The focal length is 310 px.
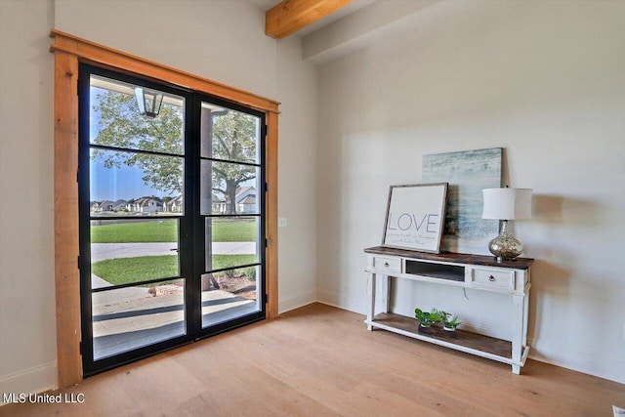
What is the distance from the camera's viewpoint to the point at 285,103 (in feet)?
13.0

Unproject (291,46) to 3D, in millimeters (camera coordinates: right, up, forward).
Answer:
(-273, 2107, 4000)

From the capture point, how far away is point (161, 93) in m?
2.88

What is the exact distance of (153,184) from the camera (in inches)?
111

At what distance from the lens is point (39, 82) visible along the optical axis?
2244 millimetres

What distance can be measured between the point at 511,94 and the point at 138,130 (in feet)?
11.2

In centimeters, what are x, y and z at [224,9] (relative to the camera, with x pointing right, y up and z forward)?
(-93, 211, 325)

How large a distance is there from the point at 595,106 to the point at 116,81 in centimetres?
397

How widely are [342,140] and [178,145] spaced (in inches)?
82.1

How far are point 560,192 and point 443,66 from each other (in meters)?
1.67

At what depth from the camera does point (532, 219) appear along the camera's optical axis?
278 centimetres

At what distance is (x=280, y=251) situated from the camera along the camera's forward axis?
3941 mm

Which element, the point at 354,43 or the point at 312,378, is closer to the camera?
the point at 312,378

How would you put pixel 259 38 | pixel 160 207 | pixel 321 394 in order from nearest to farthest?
pixel 321 394
pixel 160 207
pixel 259 38

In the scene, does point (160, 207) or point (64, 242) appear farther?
point (160, 207)

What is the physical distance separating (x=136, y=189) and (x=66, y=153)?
55 centimetres

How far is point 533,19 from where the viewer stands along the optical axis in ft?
8.98

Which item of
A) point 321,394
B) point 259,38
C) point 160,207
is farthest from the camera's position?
point 259,38

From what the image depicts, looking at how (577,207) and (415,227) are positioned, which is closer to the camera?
(577,207)

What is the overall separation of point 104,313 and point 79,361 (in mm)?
369

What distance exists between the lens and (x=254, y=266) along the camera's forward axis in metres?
3.71

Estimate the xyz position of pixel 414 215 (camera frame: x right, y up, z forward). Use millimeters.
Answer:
(1108, -74, 3342)

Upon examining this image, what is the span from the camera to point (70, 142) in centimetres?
234
